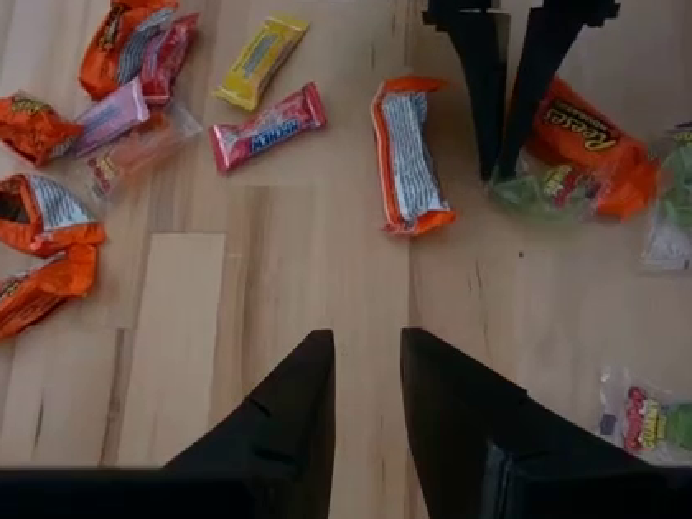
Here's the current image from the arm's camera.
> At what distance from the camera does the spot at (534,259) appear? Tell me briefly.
245 millimeters or so.
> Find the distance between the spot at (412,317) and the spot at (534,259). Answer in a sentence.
It's about 60 millimeters.
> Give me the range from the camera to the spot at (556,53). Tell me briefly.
Roughly 208 millimeters from the viewpoint.
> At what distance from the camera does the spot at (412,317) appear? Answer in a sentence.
It's roughly 247 millimeters from the lens.
